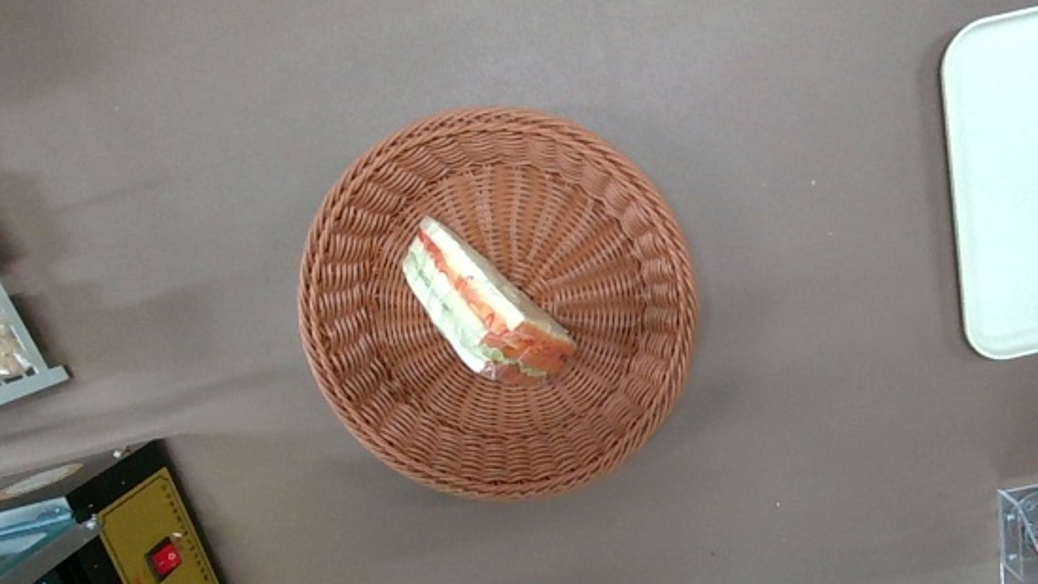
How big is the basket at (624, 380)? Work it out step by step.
True span ≈ 29.3 cm
Edges: (297, 303), (698, 303)
Span in pixels = 698 - 297 = 401 px
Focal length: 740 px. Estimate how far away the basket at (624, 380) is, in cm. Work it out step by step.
Distance = focal length · true span / span in pixels = 740 · 29.3 / 401 = 54.1 cm
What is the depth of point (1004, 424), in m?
0.63
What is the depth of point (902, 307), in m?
0.60
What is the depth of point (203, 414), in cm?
61.5
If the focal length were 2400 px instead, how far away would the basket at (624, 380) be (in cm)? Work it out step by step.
Distance = focal length · true span / span in pixels = 2400 · 29.3 / 401 = 175.4 cm
